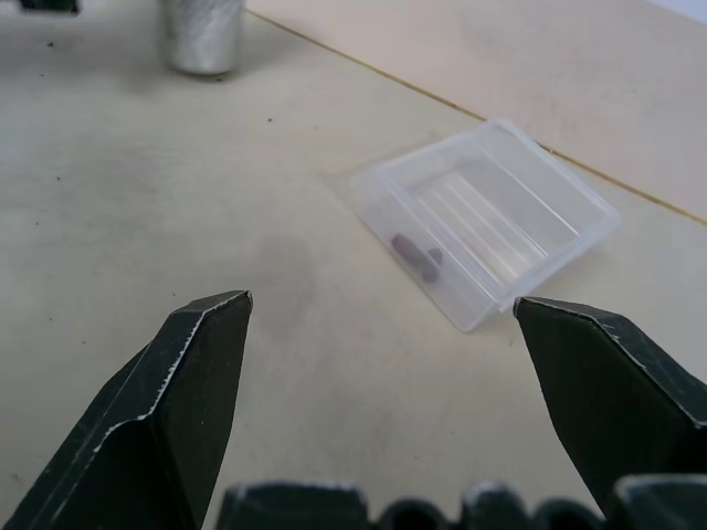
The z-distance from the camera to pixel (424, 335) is 8.3 inches.
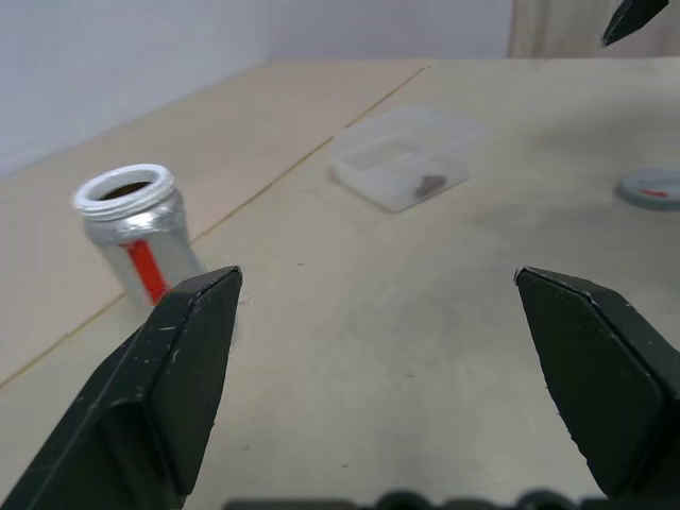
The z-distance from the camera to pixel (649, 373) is 2.4 inches.
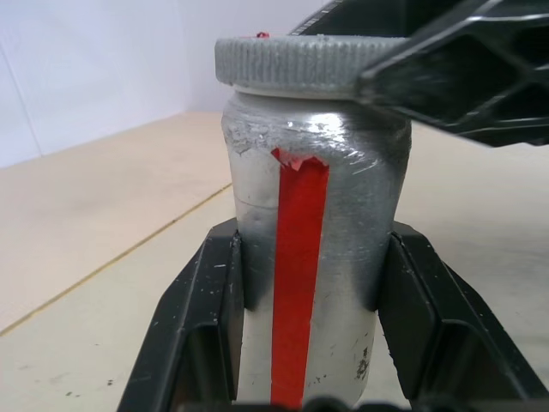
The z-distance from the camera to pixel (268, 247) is 3.0 inches.
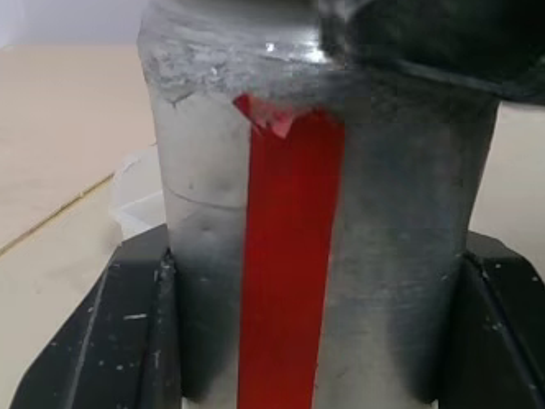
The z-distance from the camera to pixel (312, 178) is 2.5 inches.
